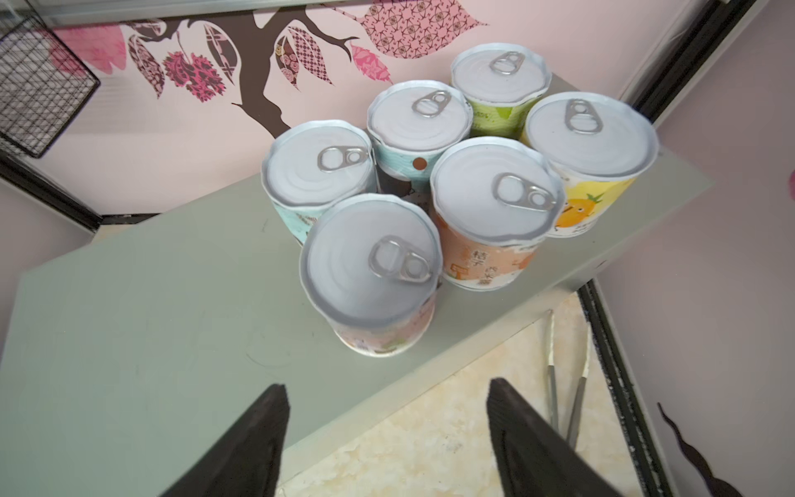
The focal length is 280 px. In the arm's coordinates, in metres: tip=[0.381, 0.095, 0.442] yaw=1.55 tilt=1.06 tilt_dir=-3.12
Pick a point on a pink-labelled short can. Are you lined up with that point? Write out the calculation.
Pink-labelled short can: pixel (371, 252)
Going straight down, the gripper lands at: (405, 426)
Error right in the image ≈ -0.007 m
Error up in the image ≈ 0.064 m
Image right, in the arm's axes = (cos(yaw), sin(yaw)) = (cos(1.55), sin(1.55)) = (0.021, 1.000)
Image up, in the arm's axes = (-sin(yaw), cos(yaw)) = (-1.000, 0.021)
Move = error right * image right + error up * image up = -0.007 * (0.021, 1.000) + 0.064 * (-1.000, 0.021) = (-0.064, -0.006) m
Goal = tip + move = (0.381, 0.095) + (-0.064, -0.006) = (0.317, 0.089) m
Length of the move = sqrt((-0.064)^2 + (-0.006)^2) = 0.064 m
Lined up (within 0.02 m)? 0.064 >= 0.02, so no
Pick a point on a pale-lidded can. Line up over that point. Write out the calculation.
Pale-lidded can: pixel (597, 140)
Going straight down, the gripper lands at: (405, 426)
Error right in the image ≈ 0.133 m
Error up in the image ≈ 0.131 m
Image right, in the arm's axes = (cos(yaw), sin(yaw)) = (cos(1.55), sin(1.55)) = (0.021, 1.000)
Image up, in the arm's axes = (-sin(yaw), cos(yaw)) = (-1.000, 0.021)
Move = error right * image right + error up * image up = 0.133 * (0.021, 1.000) + 0.131 * (-1.000, 0.021) = (-0.128, 0.136) m
Goal = tip + move = (0.381, 0.095) + (-0.128, 0.136) = (0.253, 0.231) m
Length of the move = sqrt((-0.128)^2 + 0.136^2) = 0.187 m
Lined up before moving (within 0.02 m)? 0.187 >= 0.02, so no
